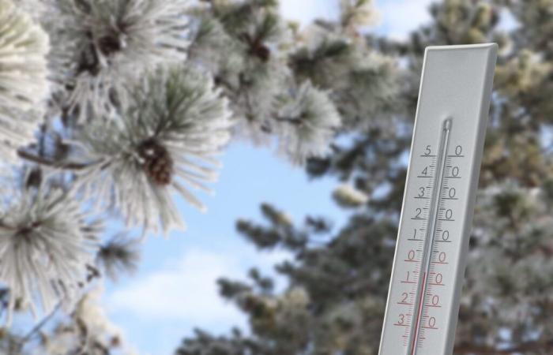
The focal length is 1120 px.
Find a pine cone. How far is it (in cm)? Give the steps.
Pixel: (156, 162)
Endpoints: (145, 140), (167, 184)
Apparent size = √((167 − 145)² + (184 − 140)²) = 49 px
Physical size ≈ 5.5 cm
Depth = focal length × physical size / apparent size = 1120 × 5.5 / 49 = 125.7 cm
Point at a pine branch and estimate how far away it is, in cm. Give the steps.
Pixel: (51, 162)
Endpoints: (17, 154), (86, 167)
Apparent size = √((86 − 17)² + (167 − 154)²) = 70 px
Physical size ≈ 8.5 cm
Depth = focal length × physical size / apparent size = 1120 × 8.5 / 70 = 136.0 cm
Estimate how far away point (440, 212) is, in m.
0.967
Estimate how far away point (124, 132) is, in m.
1.275
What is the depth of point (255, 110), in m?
1.723
